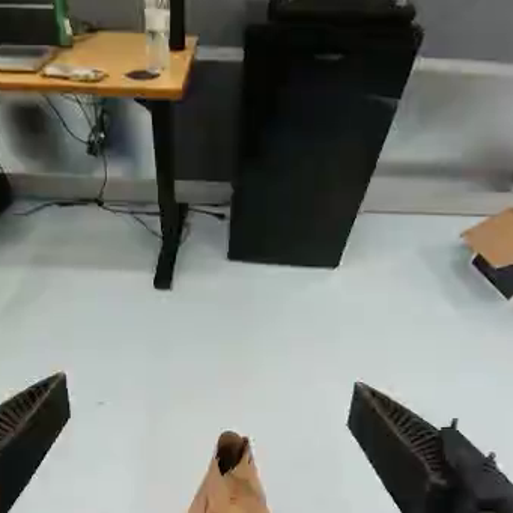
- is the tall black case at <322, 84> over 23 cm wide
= Yes
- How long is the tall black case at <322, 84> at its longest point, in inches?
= 30.3
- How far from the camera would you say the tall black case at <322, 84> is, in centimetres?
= 99.4
